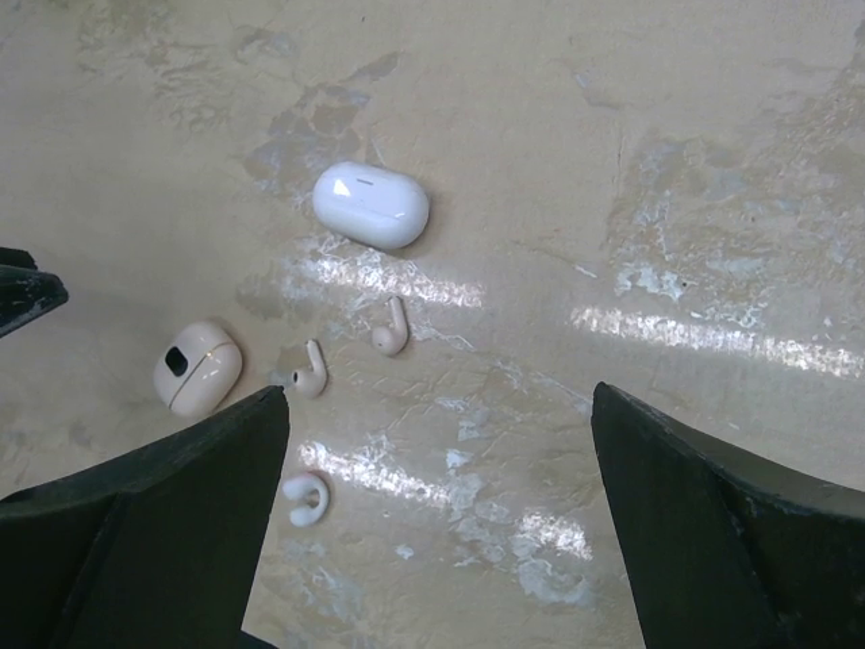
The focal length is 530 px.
- the white charging case located at (376, 206) sideways distance from gripper: left by 3.3 cm
- the white charging case located at (376, 206) forward offset from the gripper tips along the gripper's pointing direction: 13.9 cm
